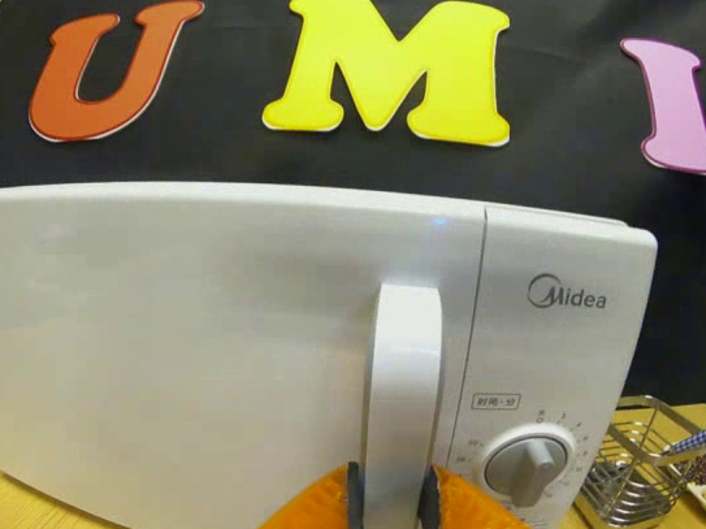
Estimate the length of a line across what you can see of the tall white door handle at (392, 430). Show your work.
Real size ≈ 2.2 cm
Edge pixels: (364, 428), (433, 434)
Apparent size = sqrt((433 - 364)^2 + (434 - 428)^2) = 69 px
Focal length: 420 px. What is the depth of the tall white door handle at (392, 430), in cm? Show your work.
Distance = focal length * real size / apparent size = 420 * 2.2 / 69 = 13.4 cm
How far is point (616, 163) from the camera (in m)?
0.598
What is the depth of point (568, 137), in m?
0.588
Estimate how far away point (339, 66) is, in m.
0.540
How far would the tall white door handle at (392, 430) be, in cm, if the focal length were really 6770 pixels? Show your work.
Distance = focal length * real size / apparent size = 6770 * 2.2 / 69 = 215.9 cm
